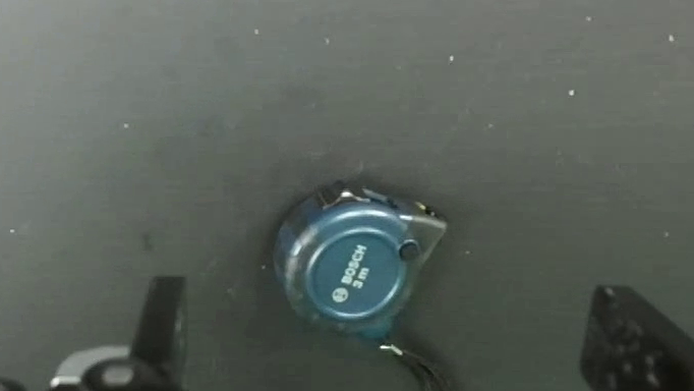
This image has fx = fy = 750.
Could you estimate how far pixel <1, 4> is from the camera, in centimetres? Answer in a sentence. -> Looking through the camera, pixel <1, 4> is about 27.5 centimetres away.
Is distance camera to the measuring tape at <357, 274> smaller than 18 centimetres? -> no
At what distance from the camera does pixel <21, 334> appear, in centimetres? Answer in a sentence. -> Seen from the camera, pixel <21, 334> lies at a depth of 32.2 centimetres.
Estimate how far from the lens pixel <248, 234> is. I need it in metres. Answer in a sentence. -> From where the picture was taken, pixel <248, 234> is about 0.329 metres away.
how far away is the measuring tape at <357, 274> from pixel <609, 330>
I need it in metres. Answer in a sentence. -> A straight line from pixel <609, 330> to the measuring tape at <357, 274> would be 0.155 metres long.
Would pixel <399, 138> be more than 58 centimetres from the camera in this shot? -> no
